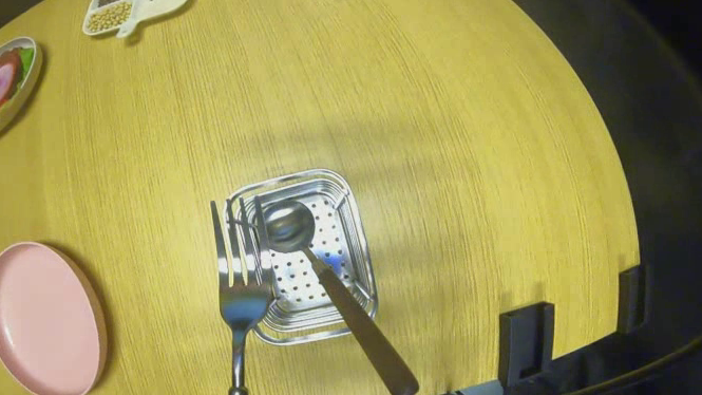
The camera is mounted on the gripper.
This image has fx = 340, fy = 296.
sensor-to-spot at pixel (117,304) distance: 25.3 cm
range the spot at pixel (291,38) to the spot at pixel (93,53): 26.3 cm
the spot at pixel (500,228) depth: 29.5 cm
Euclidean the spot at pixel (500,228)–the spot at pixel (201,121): 30.2 cm
